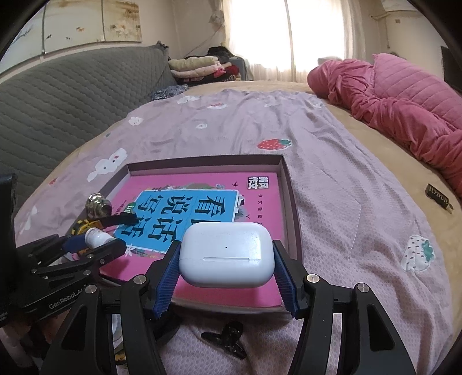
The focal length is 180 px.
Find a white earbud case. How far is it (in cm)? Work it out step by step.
Position in the image: (227, 255)
Endpoints: (179, 255), (274, 255)
Apparent size = 274 - 179 = 95 px
Actual size ≈ 5.5 cm
Distance from the camera = focal length · actual size / apparent size = 180 · 5.5 / 95 = 10.4 cm
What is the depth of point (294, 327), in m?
0.11
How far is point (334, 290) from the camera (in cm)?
6.6
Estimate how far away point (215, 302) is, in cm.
13.7
